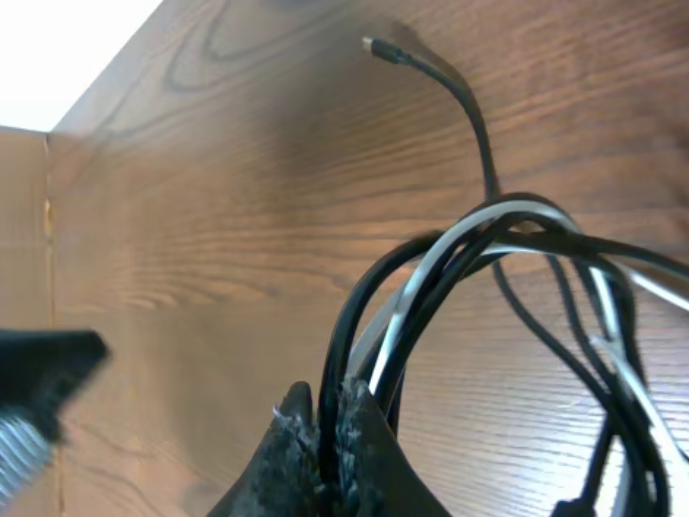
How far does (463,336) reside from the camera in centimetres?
27.2

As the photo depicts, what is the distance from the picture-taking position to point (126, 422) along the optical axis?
61.9cm

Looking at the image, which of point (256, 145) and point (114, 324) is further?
point (114, 324)

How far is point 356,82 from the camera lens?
0.326m

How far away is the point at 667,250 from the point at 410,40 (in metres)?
0.185

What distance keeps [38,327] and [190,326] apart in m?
0.536

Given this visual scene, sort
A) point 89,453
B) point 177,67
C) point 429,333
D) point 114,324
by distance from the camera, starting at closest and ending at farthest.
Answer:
point 429,333
point 177,67
point 114,324
point 89,453

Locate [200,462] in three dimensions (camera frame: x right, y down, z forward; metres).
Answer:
(-0.149, 0.211, 0.481)

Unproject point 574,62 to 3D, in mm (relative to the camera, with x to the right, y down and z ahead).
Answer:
(109, -94, 230)

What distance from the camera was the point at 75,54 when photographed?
0.622 meters

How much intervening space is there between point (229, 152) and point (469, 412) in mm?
304

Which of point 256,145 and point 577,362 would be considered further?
point 256,145

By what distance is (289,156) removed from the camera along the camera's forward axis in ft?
1.233

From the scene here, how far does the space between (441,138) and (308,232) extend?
0.127 m

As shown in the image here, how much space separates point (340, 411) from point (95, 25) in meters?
0.648

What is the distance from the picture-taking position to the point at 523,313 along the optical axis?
9.77 inches

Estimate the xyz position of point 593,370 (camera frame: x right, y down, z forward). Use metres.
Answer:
(0.116, 0.052, 0.226)

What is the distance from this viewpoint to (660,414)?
0.208 meters

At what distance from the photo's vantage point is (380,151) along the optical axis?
0.313m

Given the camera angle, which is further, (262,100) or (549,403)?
(262,100)

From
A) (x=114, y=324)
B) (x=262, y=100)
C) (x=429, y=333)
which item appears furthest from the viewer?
(x=114, y=324)

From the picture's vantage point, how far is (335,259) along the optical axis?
0.341m
